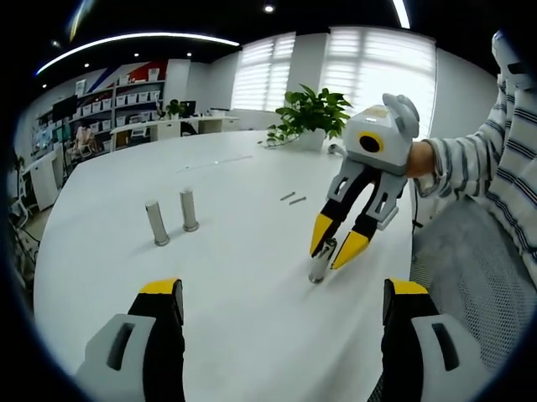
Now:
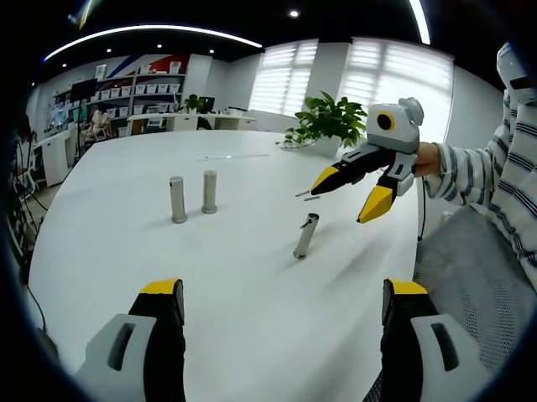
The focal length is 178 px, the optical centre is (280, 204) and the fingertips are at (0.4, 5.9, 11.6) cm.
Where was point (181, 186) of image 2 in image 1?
[157, 209]
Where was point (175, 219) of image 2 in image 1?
[158, 241]
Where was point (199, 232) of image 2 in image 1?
[183, 251]
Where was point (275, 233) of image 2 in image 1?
[261, 244]
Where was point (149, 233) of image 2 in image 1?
[134, 259]
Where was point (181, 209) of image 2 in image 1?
[162, 232]
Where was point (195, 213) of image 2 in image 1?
[177, 233]
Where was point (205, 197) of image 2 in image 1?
[184, 215]
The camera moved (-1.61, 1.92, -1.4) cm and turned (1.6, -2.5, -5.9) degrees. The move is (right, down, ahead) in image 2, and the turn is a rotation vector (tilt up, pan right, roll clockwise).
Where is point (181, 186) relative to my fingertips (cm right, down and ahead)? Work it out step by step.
In image 1: (157, 209)
Lens distortion: large, but it mostly cancels out here
With the camera's turn undone = (157, 209) rotated by (-1.6, 2.5, 5.9) degrees = (168, 202)
Disparity in y = 202 − 186 = 16 px
Pixels from centre = 202 − 204 = -2 px
Depth = (focal length × move down − pixels from centre × move ahead) ÷ disparity = (178 × 1.92 − (-2) × (-1.4)) ÷ 16 = (341.76 − 2.8) ÷ 16 = 338.96 ÷ 16 = 21.2 cm
Right of the camera ≈ -13.3 cm
Down from the camera ≈ -2.4 cm
From the fingertips = (right, down, depth) − fingertips = (-13.3, -2.4, 21.2) − (0.4, 5.9, 11.6) = (-13.7, -8.3, 9.6) cm
Would closing now pinch that exact spot? no
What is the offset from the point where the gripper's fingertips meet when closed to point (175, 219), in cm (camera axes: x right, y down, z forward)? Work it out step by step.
In image 1: (158, 241)
Lens distortion: too large to triangulate
Estimated depth ≈ 22.1 cm
Right of the camera ≈ -14.9 cm
Down from the camera ≈ 2.1 cm
From the fingertips = (right, down, depth) − fingertips = (-14.9, 2.1, 22.1) − (0.4, 5.9, 11.6) = (-15.3, -3.8, 10.5) cm
Would closing now pinch that exact spot? no
